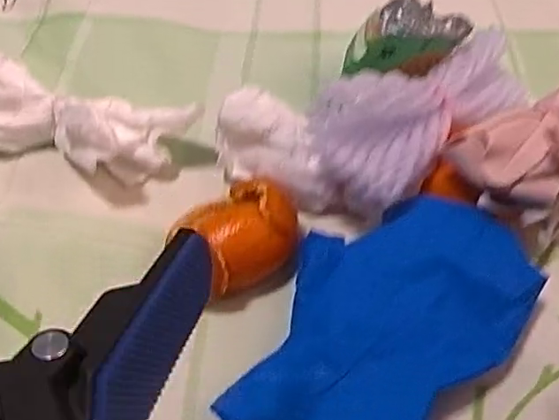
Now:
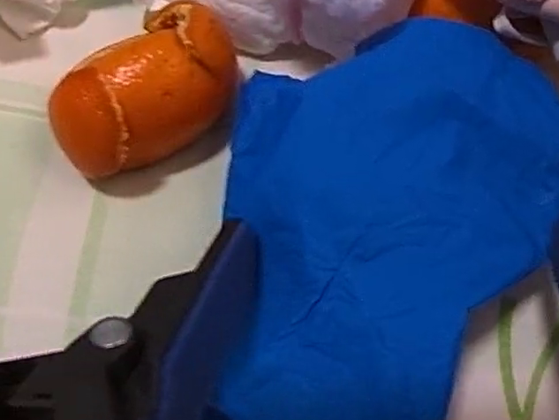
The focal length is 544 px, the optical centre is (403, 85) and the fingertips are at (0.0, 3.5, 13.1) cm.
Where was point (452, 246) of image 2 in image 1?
[437, 352]
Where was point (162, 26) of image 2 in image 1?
[245, 197]
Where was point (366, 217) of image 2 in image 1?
[378, 332]
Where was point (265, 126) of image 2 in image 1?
[318, 273]
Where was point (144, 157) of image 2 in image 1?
[236, 287]
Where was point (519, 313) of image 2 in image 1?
[490, 394]
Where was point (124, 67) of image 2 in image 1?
[223, 229]
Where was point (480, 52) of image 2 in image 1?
[465, 224]
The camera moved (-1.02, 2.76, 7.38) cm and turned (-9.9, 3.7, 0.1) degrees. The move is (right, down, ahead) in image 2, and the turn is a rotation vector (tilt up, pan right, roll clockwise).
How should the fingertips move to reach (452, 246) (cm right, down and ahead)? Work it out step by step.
Same point in image 1: (437, 352)
Lens distortion: large, but it mostly cancels out here
Corrected for the turn = (437, 352) rotated by (9.9, -3.7, -0.1) degrees = (401, 243)
Parallax in x = 401 - 452 = -51 px
Pixels from centre = 401 - 403 = -2 px
Depth = (focal length * move right - pixels from centre * move ahead) / parallax = (544 * (-1.02) - (-2) * 7.38) / (-51) = (-554.88 - (-14.76)) / (-51) = -540.12 / (-51) = 10.6 cm
Right of the camera = (x - centre x) * depth / focal length = (452 - 403) * 10.6 / 544 = 1.0 cm
Down from the camera = (y - centre y) * depth / focal length = (246 - 85) * 10.6 / 544 = 3.1 cm
Offset = (right, down, depth) - fingertips = (1.0, 3.1, 10.6) - (0.0, 3.5, 13.1) = (1.0, -0.4, -2.5) cm
Between the fingers? yes
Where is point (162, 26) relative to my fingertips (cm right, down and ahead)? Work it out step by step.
Same point in image 1: (245, 197)
Lens distortion: too large to triangulate
Estimated depth ≈ 15.4 cm
Right of the camera ≈ -7.4 cm
Down from the camera ≈ -1.8 cm
Offset = (right, down, depth) - fingertips = (-7.4, -1.8, 15.4) - (0.0, 3.5, 13.1) = (-7.4, -5.3, 2.3) cm
Between the fingers? no
